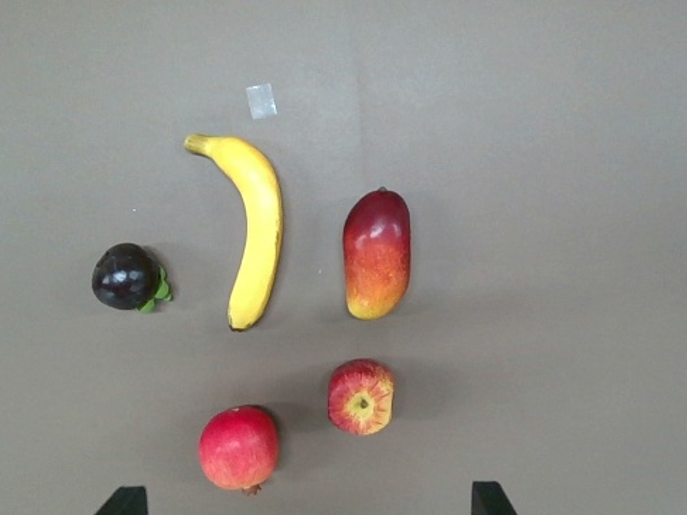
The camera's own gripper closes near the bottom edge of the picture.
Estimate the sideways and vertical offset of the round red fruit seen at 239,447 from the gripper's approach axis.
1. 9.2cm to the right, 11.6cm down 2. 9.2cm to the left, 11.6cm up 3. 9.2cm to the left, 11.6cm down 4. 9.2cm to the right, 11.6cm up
3
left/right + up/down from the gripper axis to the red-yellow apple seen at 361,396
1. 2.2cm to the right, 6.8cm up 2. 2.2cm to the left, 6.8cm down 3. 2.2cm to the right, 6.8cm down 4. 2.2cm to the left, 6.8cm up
3
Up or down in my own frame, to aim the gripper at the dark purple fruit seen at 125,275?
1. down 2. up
2
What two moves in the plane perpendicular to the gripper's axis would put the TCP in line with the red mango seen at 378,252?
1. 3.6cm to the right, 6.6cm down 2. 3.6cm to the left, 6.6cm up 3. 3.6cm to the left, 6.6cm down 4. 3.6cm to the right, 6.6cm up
4
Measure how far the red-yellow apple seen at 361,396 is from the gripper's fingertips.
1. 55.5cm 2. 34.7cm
2
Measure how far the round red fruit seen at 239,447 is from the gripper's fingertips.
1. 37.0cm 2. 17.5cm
1
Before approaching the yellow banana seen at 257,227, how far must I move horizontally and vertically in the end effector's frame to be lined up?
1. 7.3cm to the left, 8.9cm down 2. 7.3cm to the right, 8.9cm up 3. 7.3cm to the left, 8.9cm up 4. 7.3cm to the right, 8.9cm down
3
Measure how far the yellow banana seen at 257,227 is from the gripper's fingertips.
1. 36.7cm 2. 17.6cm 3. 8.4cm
1
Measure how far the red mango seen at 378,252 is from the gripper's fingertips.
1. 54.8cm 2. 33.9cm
2
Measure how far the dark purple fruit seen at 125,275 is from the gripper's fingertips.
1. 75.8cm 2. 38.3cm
2
